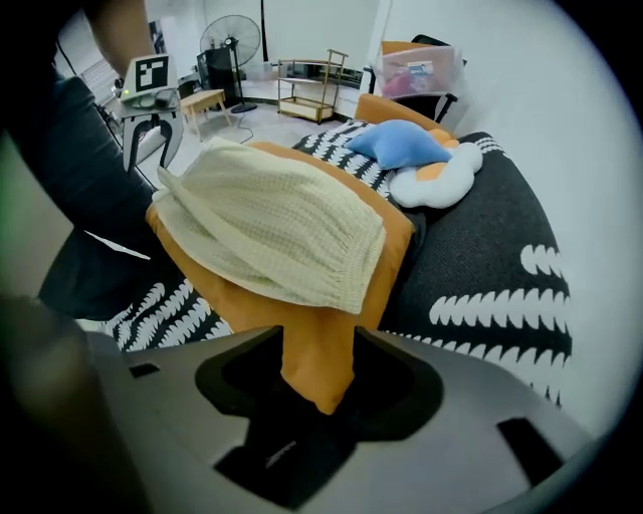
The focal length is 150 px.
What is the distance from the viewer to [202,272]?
178 millimetres

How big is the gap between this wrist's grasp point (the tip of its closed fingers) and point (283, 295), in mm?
58

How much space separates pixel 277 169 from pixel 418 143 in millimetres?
459

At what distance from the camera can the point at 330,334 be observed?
0.167 metres

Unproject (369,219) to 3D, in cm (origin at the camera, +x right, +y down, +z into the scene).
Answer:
(6.2, -4.5, 18.5)

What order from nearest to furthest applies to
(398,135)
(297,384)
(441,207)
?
(297,384)
(441,207)
(398,135)

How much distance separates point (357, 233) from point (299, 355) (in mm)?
161

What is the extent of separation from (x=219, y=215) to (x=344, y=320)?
21.7 centimetres

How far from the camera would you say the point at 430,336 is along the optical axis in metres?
0.158

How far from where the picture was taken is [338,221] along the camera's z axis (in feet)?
0.574

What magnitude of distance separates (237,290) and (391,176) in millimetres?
532

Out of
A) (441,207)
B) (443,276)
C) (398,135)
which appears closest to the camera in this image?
(443,276)

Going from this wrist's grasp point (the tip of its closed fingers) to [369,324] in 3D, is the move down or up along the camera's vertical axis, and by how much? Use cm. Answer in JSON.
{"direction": "down", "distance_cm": 4.2}

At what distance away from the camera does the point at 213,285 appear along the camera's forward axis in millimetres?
174

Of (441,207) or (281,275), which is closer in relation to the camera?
(281,275)

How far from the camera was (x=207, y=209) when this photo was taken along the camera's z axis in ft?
0.593

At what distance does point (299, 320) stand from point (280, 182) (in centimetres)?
17.2

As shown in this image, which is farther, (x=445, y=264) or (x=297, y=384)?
(x=445, y=264)

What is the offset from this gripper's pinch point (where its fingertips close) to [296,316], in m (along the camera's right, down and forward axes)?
(-0.021, 0.019, 0.058)

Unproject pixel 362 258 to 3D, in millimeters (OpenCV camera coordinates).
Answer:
(47, 5, 169)

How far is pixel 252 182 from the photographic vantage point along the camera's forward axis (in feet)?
0.607

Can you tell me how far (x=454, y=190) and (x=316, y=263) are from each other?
386 millimetres

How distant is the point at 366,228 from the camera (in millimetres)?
180

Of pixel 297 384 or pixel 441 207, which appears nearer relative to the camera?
pixel 297 384

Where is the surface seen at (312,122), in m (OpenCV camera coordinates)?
(-0.091, -1.514, 1.415)

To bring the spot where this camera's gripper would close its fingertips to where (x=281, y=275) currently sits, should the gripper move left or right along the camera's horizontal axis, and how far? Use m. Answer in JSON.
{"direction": "left", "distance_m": 0.035}

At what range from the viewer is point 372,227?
183 mm
